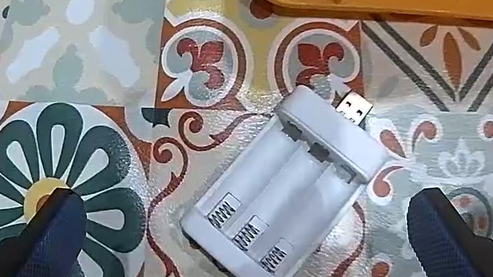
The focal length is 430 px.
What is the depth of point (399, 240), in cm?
16.2
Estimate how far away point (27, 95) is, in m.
0.19
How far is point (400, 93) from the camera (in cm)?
18.3
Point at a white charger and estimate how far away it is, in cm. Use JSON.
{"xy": [307, 166], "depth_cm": 16.6}
